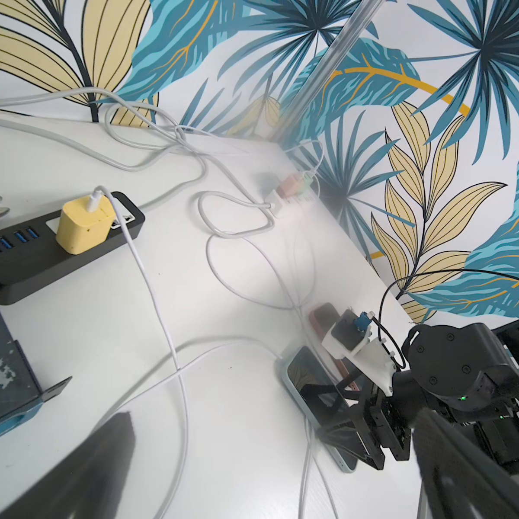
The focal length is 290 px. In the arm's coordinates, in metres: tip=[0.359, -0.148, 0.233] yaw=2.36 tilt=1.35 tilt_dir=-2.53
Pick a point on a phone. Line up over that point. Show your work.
Phone: at (303, 373)
Spot straight below the gripper: (97, 517)
Offset right in the image: about 0.206 m
Offset up in the image: about 0.159 m
Image right, in the arm's axes = (cos(yaw), sin(yaw)) = (cos(2.36), sin(2.36)) = (-0.710, 0.704)
Image up, in the arm's axes = (-sin(yaw), cos(yaw)) = (-0.704, -0.710)
Move = offset right * image right + offset up * image up = 0.206 * (-0.710, 0.704) + 0.159 * (-0.704, -0.710) = (-0.258, 0.032) m
Target = tip + move = (0.359, -0.148) + (-0.258, 0.032) = (0.101, -0.116) m
Distance to move = sqrt((-0.258)^2 + 0.032^2) = 0.260 m
Lined up before the move (within 0.02 m)? 0.260 >= 0.02, so no
